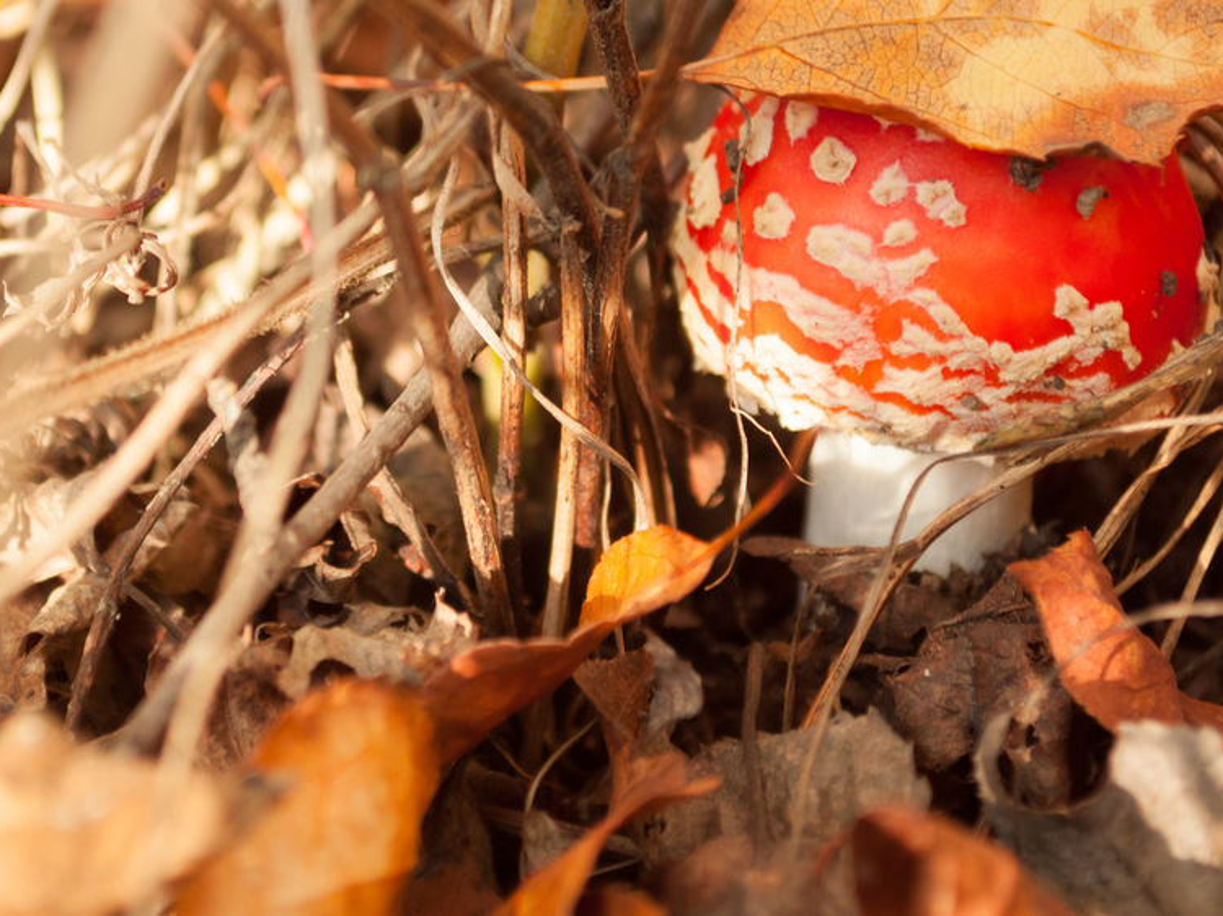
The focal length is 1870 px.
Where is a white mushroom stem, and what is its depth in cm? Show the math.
Location: (881, 496)
Edge pixels: (809, 481), (1029, 524)
Apparent span = sqrt((1029 - 809)^2 + (524 - 481)^2) = 224 px
True span ≈ 2.8 cm
Distance from the camera = focal length * true span / apparent span = 1870 * 2.8 / 224 = 23.4 cm
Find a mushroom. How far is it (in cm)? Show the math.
Location: (923, 303)
Edge pixels: (682, 274), (1194, 328)
Apparent span = sqrt((1194 - 682)^2 + (328 - 274)^2) = 515 px
True span ≈ 5.4 cm
Distance from the camera = focal length * true span / apparent span = 1870 * 5.4 / 515 = 19.6 cm
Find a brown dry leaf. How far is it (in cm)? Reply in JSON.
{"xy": [1019, 22], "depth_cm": 18.0}
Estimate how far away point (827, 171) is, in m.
0.194
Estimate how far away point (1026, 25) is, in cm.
18.0
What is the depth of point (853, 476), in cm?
22.9
